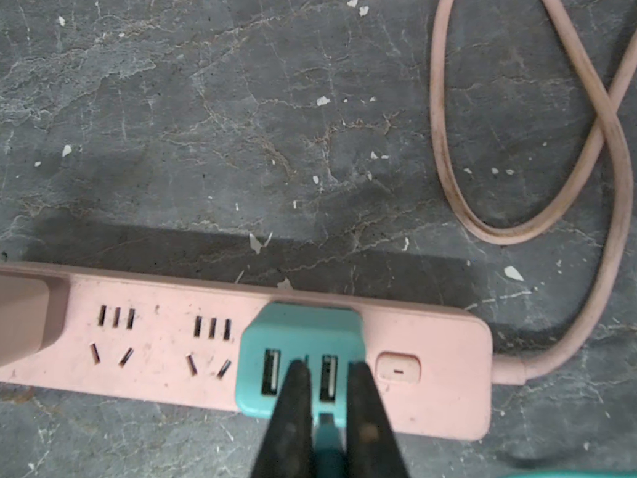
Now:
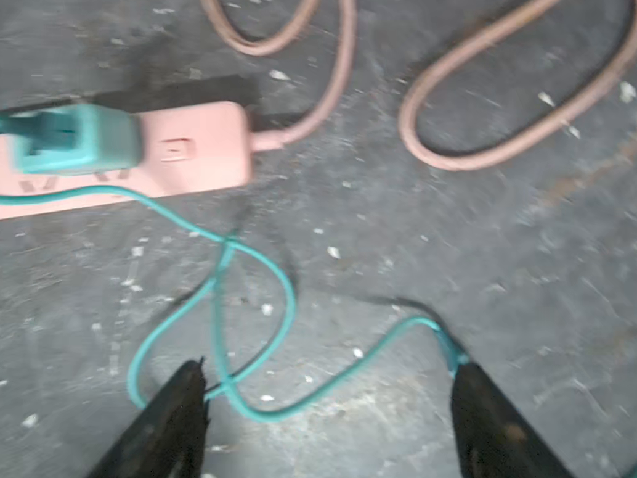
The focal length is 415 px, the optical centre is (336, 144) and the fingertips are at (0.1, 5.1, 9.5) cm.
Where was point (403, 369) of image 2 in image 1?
out of view
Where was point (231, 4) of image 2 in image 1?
[466, 168]
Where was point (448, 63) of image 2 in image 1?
out of view
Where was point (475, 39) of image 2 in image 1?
out of view
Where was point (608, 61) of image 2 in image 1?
out of view
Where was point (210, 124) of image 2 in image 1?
[448, 344]
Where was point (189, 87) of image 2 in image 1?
[398, 261]
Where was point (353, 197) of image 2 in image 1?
[593, 466]
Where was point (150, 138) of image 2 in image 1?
[370, 347]
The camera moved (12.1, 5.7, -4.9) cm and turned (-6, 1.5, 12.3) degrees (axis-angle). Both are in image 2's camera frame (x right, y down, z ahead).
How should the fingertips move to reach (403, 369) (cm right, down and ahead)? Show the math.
In image 1: out of view, so can't triangulate
Depth ≈ 24.2 cm
Right of the camera ≈ 3.9 cm
Down from the camera ≈ 12.3 cm
From the fingertips = (right, down, depth) - fingertips = (3.9, 12.3, 24.2) - (0.1, 5.1, 9.5) = (3.8, 7.2, 14.7) cm
Is that point where the fingertips would close? no
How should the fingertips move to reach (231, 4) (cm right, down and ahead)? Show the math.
In image 1: (466, 168)
Lens distortion: small
Without the rotation = (466, 168) rotated by (6, -1.5, -12.3) degrees = (452, 98)
Disparity in x = 452 - 231 = 221 px
Pixels from centre = 452 - 336 = 116 px
Depth = (focal length * move right - pixels from centre * move ahead) / disparity = (415 * 12.1 - 116 * (-4.9)) / 221 = (5021.5 - (-568.4)) / 221 = 5589.9 / 221 = 25.3 cm
Right of the camera ≈ -6.4 cm
Down from the camera ≈ -8.0 cm
From the fingertips = (right, down, depth) - fingertips = (-6.4, -8.0, 25.3) - (0.1, 5.1, 9.5) = (-6.5, -13.1, 15.8) cm
Is that point where the fingertips would close? no
